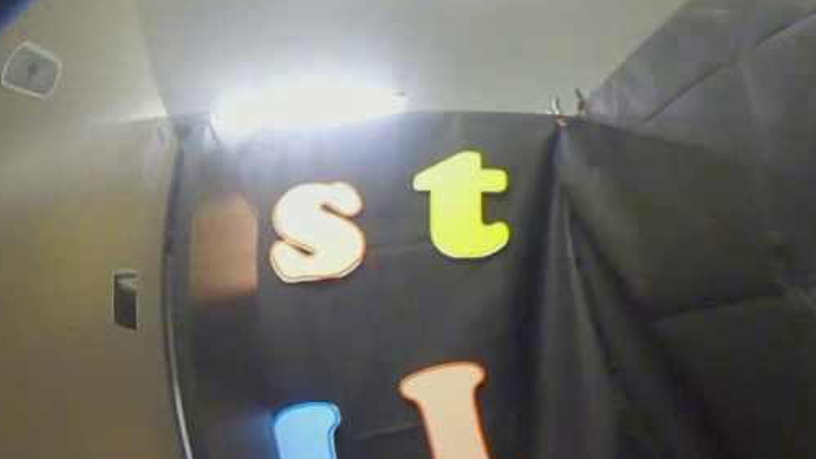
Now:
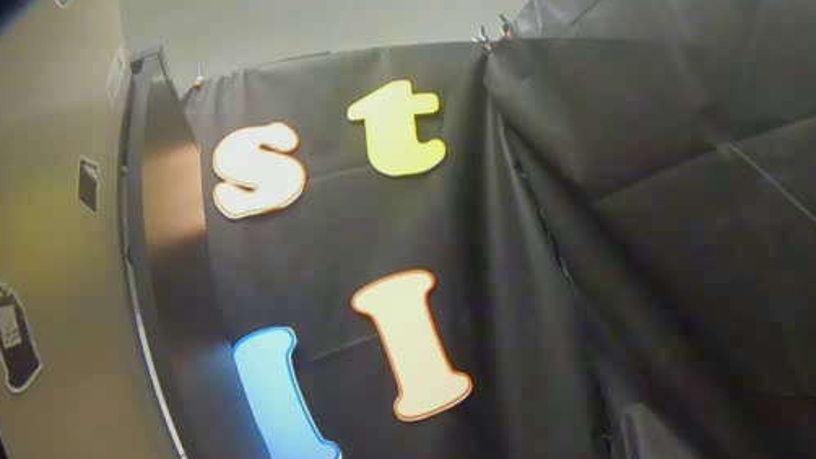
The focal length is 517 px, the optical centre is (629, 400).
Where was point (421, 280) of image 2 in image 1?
[471, 373]
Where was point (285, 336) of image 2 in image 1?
[329, 413]
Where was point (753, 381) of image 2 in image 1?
out of view
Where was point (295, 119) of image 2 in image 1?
[360, 180]
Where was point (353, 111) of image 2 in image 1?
[419, 180]
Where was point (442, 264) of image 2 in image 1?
[494, 357]
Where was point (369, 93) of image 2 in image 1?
[438, 162]
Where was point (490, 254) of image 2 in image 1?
[541, 351]
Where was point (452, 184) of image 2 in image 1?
[512, 272]
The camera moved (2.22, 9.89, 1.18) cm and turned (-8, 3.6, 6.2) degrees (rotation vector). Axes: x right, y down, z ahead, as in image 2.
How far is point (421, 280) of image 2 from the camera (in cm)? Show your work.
Same point in image 1: (471, 373)
Lens distortion: too large to triangulate
Estimated depth: about 89.8 cm
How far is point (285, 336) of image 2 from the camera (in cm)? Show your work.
Same point in image 1: (329, 413)
Lens distortion: too large to triangulate
Estimated depth: about 72.1 cm
